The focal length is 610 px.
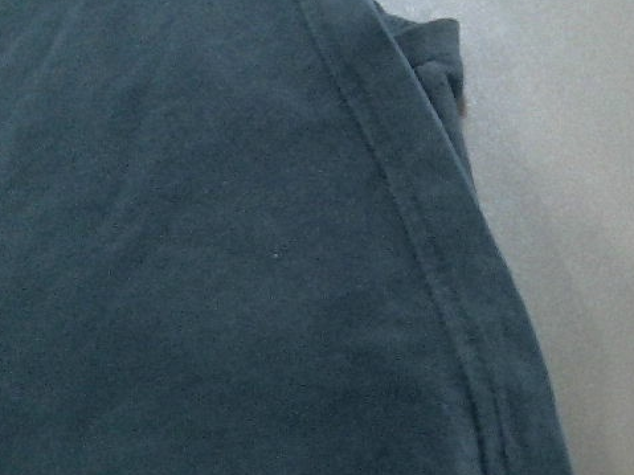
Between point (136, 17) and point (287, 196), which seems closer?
point (287, 196)

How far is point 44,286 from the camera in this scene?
0.20 meters

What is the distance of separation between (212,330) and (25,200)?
8.5 cm

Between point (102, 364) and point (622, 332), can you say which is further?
point (102, 364)

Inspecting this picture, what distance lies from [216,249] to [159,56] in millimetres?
80

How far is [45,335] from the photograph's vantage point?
7.41 inches

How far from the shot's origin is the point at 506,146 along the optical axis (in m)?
0.19

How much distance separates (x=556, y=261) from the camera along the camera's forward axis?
0.560 feet

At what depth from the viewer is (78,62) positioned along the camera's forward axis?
228mm

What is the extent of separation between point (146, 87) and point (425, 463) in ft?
0.50

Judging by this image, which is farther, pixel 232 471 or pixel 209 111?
pixel 209 111

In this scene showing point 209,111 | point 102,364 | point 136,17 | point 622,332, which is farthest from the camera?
point 136,17

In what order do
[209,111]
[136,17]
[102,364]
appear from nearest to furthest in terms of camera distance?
[102,364]
[209,111]
[136,17]

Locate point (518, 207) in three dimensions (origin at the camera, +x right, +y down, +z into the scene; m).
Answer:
(0.059, -0.009, 0.179)

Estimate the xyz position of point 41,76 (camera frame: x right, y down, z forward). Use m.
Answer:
(-0.102, -0.060, 0.229)

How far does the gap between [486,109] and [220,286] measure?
0.10m

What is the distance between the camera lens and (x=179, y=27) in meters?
0.22

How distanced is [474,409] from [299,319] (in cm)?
5.3

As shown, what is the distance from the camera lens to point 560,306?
166mm

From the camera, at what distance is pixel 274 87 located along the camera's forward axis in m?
0.20

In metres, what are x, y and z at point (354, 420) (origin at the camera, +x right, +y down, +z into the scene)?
(0.010, 0.048, 0.161)

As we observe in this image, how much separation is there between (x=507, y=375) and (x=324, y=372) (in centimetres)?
4.8

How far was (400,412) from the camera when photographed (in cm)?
16.0
